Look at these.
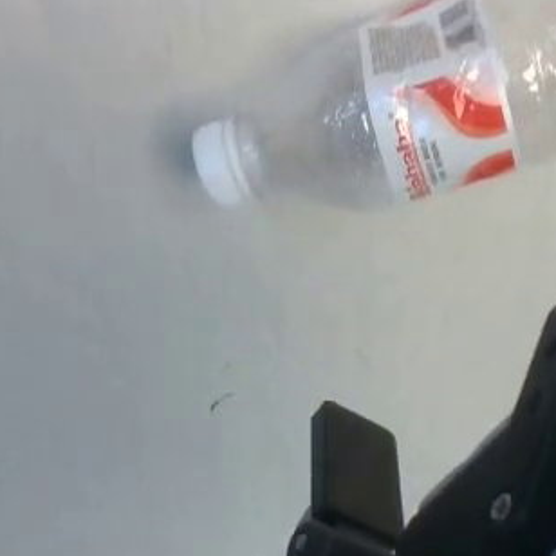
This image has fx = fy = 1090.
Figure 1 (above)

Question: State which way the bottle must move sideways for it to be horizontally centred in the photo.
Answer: Left.

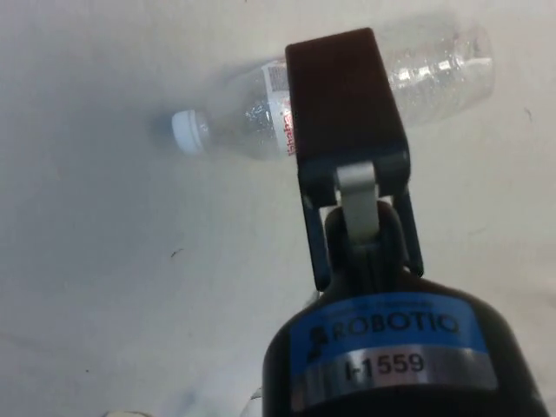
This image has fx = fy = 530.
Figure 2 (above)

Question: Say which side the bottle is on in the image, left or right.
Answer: Right.

